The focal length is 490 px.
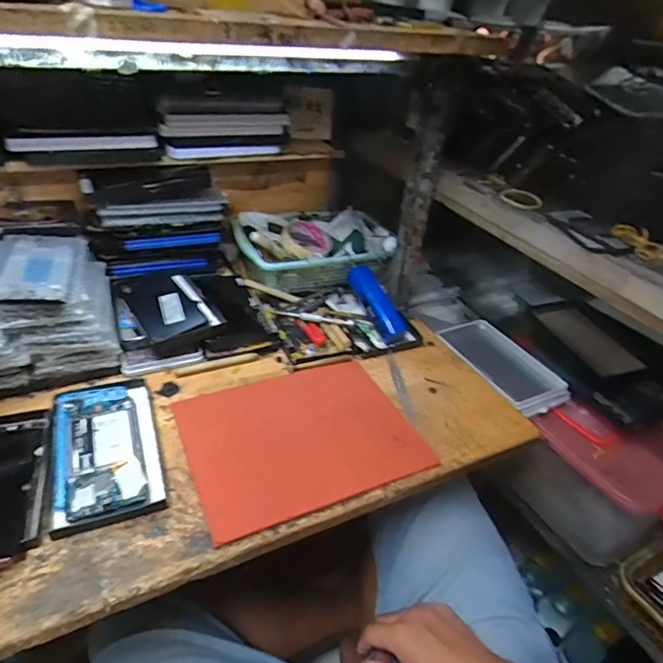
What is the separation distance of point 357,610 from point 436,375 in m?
0.42

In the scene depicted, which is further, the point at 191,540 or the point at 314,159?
the point at 314,159

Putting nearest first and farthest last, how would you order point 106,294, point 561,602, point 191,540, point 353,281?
point 191,540, point 106,294, point 353,281, point 561,602

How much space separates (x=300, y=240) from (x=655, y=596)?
680 millimetres

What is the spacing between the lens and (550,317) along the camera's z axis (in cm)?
73.3

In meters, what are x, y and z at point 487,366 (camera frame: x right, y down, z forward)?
(0.241, 0.054, 0.755)

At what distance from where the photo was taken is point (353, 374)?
0.62 m

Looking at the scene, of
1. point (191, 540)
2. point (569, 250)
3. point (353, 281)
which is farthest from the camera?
point (353, 281)

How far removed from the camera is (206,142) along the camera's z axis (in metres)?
0.69

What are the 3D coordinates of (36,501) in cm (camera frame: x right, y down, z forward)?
(-26.8, 15.4, 44.3)

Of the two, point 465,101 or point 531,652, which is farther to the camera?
point 465,101

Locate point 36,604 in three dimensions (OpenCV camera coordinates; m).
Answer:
(-0.232, 0.215, 0.384)

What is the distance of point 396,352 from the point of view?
0.69 meters

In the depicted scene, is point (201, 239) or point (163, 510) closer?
point (163, 510)

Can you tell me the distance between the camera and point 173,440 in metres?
0.54

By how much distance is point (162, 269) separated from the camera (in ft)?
2.41

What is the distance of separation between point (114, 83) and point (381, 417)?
0.60 meters

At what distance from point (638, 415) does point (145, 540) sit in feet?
1.90

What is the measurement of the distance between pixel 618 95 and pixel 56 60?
0.55 meters

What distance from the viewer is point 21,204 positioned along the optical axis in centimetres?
68.6

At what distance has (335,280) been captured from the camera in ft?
2.59

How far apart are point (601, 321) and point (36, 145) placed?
786 mm

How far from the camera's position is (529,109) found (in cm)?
56.3
